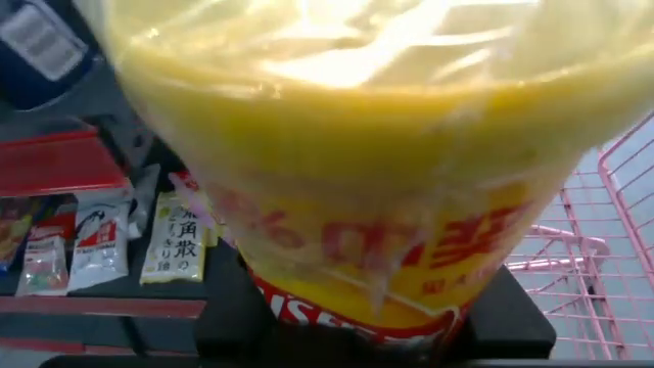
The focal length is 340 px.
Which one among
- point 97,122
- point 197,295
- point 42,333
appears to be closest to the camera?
point 97,122

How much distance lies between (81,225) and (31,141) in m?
0.585

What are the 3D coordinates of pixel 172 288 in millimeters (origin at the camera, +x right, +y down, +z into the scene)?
(-269, 183, 591)

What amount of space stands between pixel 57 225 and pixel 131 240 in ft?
0.568

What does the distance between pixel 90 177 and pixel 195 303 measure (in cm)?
42.4

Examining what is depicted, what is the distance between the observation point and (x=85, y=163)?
0.659 ft

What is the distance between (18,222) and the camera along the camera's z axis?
2.489ft

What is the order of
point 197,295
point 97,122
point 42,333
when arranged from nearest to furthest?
point 97,122, point 197,295, point 42,333

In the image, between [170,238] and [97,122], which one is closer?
[97,122]

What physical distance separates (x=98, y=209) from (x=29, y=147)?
566mm

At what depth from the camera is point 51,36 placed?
19.4 centimetres

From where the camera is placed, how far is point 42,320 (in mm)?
1114

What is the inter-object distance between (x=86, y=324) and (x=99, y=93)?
3.868ft

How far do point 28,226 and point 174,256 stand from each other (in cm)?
41.7

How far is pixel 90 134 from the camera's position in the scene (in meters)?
0.189

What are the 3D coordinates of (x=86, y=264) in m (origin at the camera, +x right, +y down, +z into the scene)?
(-0.463, 0.154, 0.648)

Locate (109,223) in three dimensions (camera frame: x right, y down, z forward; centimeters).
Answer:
(-42.6, 7.6, 66.2)

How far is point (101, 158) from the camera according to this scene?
7.75 inches

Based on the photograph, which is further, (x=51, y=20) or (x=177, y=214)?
(x=177, y=214)

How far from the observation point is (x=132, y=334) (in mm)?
1001

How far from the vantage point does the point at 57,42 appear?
7.76 inches

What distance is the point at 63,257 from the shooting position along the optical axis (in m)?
0.673
